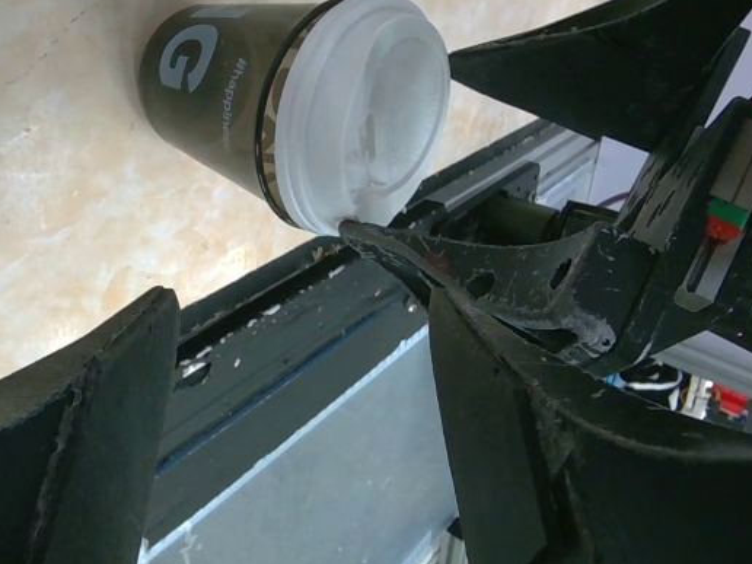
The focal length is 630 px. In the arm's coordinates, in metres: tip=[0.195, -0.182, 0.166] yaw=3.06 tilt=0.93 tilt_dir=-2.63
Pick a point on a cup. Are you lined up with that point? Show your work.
Cup: pixel (293, 91)
Spot straight below the gripper: (7, 164)
Offset right in the picture ≈ 0.052 m
Offset up in the picture ≈ 0.035 m
Picture right, in the arm's axes = (cos(yaw), sin(yaw)) = (cos(3.06), sin(3.06)) = (-0.997, 0.082)
Picture up, in the arm's axes = (-sin(yaw), cos(yaw)) = (-0.082, -0.997)
Move = offset right × picture right + offset up × picture up = 0.052 × (-0.997, 0.082) + 0.035 × (-0.082, -0.997) = (-0.055, -0.031) m
New position = tip + move = (0.195, -0.182) + (-0.055, -0.031) = (0.140, -0.213) m
Distance to move = √((-0.055)² + (-0.031)²) = 0.063 m
Lined up (within 0.02 m)? 0.063 ≥ 0.02, so no
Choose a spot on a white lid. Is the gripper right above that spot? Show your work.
White lid: pixel (366, 91)
Spot straight below the gripper: (7, 164)
Offset right in the picture ≈ 0.075 m
Offset up in the picture ≈ 0.034 m
Picture right, in the arm's axes = (cos(yaw), sin(yaw)) = (cos(3.06), sin(3.06)) = (-0.997, 0.082)
Picture up, in the arm's axes = (-sin(yaw), cos(yaw)) = (-0.082, -0.997)
Move = offset right × picture right + offset up × picture up = 0.075 × (-0.997, 0.082) + 0.034 × (-0.082, -0.997) = (-0.078, -0.028) m
New position = tip + move = (0.195, -0.182) + (-0.078, -0.028) = (0.117, -0.210) m
Distance to move = √((-0.078)² + (-0.028)²) = 0.083 m
Lined up (within 0.02 m)? 0.083 ≥ 0.02, so no
